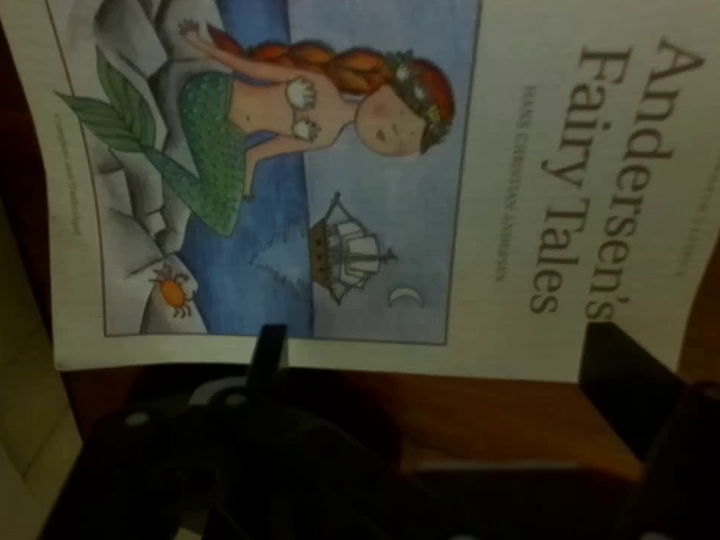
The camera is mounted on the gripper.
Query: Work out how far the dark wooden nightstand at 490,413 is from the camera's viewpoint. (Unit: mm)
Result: 261 mm
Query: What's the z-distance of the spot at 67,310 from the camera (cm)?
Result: 19.3 cm
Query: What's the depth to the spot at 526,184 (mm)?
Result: 156 mm
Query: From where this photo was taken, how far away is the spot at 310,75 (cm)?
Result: 14.7 cm
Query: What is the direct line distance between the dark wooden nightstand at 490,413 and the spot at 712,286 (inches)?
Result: 4.2 in
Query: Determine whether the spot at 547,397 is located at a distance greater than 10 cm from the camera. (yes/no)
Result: yes
